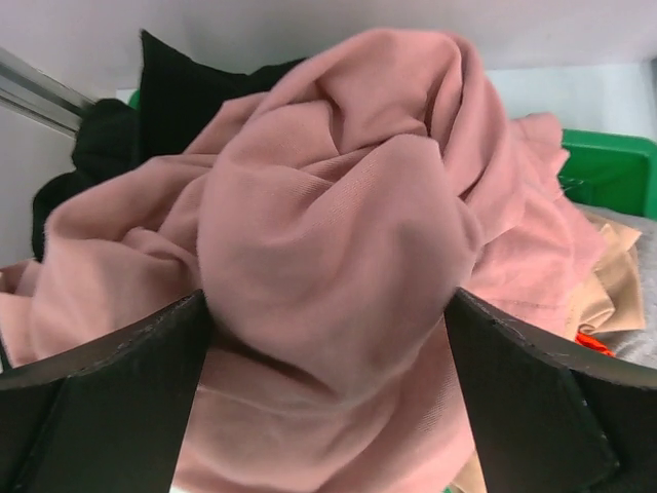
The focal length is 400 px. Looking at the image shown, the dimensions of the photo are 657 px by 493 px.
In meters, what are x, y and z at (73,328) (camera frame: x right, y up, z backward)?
(-0.093, -0.028, -0.142)

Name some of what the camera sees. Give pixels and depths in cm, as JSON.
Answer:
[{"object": "black garment", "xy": [175, 103], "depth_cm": 17.7}, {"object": "t-shirt", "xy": [340, 236], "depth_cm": 12.5}]

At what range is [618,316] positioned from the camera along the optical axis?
225mm

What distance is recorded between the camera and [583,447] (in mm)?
69

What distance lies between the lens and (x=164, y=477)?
10.8cm

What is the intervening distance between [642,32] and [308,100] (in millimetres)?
271

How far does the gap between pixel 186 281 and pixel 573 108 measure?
31.6cm

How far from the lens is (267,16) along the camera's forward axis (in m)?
0.249

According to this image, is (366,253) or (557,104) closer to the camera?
(366,253)

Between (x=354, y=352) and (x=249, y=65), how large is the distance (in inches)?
10.23

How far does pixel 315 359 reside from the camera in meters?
0.125

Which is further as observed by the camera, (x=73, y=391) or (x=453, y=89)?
(x=453, y=89)

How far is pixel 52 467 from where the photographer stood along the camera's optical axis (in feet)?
0.221

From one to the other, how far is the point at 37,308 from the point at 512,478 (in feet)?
0.546

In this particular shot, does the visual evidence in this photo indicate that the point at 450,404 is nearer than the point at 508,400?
No

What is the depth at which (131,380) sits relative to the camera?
9.0 cm

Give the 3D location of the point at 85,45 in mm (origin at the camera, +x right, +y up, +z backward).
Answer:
(-173, 143, -279)

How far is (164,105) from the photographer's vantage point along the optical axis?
175 mm
